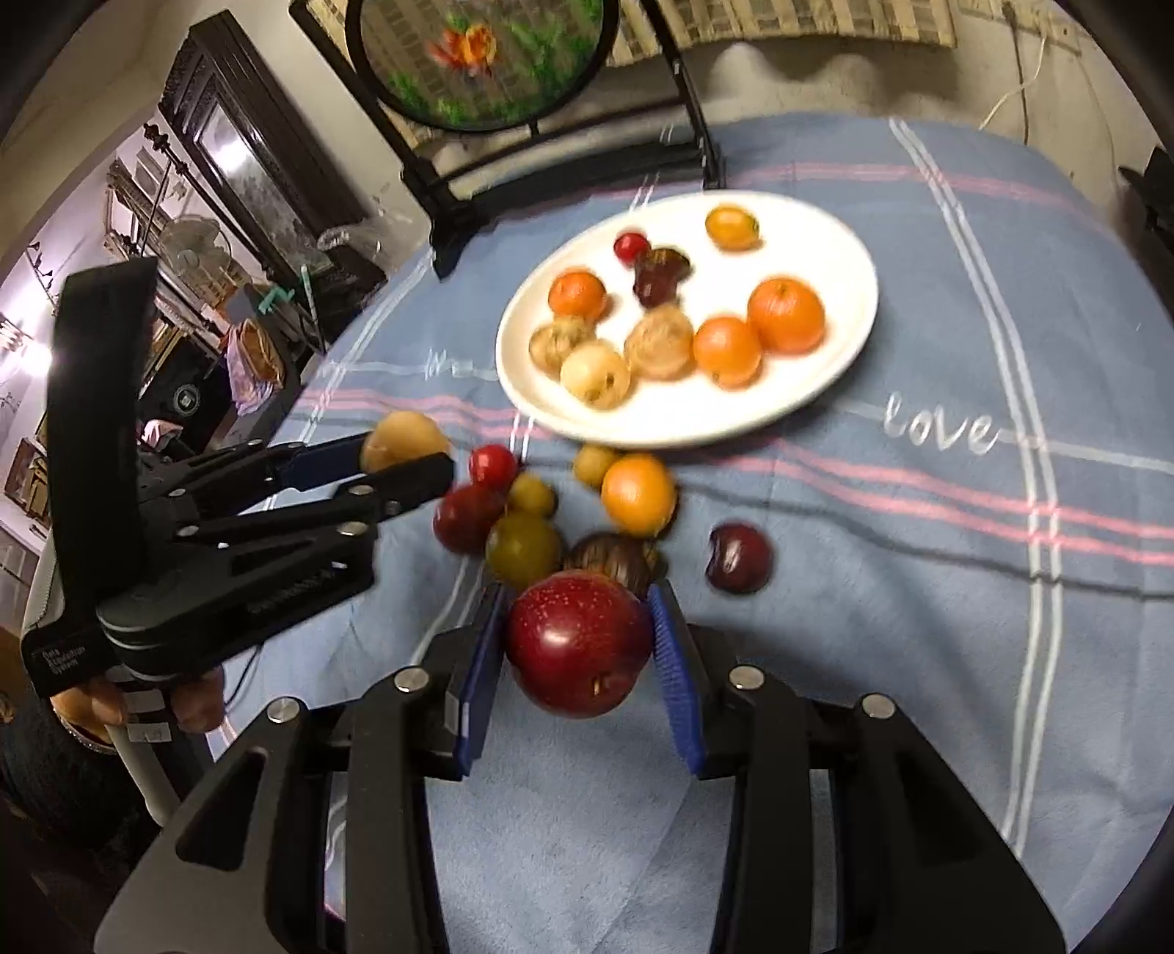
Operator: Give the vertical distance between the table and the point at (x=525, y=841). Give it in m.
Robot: 0.000 m
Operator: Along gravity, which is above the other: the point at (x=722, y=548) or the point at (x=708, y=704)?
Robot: The point at (x=708, y=704)
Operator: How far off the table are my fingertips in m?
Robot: 0.077 m
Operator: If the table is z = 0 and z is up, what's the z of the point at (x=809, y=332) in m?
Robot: 0.022 m
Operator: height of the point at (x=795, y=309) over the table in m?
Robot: 0.034 m
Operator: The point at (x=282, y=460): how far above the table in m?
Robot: 0.125 m
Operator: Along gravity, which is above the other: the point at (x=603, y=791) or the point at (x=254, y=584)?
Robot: The point at (x=254, y=584)
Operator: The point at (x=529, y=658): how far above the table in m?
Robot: 0.101 m
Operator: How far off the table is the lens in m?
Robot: 0.195 m
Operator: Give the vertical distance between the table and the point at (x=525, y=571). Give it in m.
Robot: 0.019 m
